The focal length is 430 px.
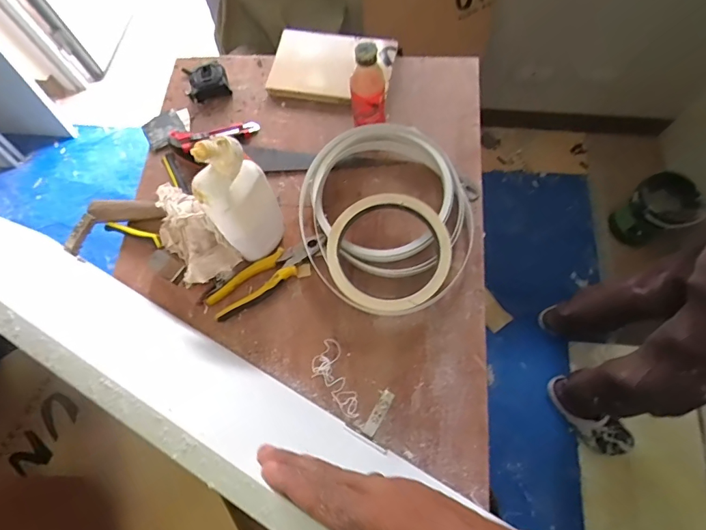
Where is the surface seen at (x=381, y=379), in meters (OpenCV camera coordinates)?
(0.041, 0.167, 0.627)

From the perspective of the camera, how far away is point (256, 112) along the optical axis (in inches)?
32.15

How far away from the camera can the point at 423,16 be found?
1245mm

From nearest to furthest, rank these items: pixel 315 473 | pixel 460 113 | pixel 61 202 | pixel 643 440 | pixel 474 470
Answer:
pixel 315 473 < pixel 474 470 < pixel 460 113 < pixel 643 440 < pixel 61 202

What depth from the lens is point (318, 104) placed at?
0.810 m

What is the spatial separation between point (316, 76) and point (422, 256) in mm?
407

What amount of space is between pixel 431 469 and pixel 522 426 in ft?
2.664

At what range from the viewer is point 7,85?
1.544 metres

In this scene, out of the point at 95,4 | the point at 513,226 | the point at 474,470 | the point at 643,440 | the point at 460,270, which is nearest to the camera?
the point at 474,470

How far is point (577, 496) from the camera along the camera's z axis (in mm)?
1228

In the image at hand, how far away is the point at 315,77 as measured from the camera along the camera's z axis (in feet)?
2.661

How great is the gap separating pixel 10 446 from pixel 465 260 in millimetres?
725

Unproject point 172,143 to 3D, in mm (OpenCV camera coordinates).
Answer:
(-317, -214, 752)

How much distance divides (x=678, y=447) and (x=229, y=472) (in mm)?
1305

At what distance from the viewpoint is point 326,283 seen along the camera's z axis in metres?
0.667

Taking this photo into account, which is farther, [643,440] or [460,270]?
[643,440]

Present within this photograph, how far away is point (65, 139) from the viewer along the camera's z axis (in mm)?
1763

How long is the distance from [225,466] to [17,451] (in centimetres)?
53.6

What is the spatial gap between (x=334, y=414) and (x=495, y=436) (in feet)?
2.768

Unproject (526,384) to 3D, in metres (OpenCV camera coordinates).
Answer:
(0.525, 0.360, 1.296)

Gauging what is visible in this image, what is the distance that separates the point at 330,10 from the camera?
1.173 metres

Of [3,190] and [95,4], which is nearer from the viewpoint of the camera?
[3,190]

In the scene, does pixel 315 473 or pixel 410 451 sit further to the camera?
pixel 410 451
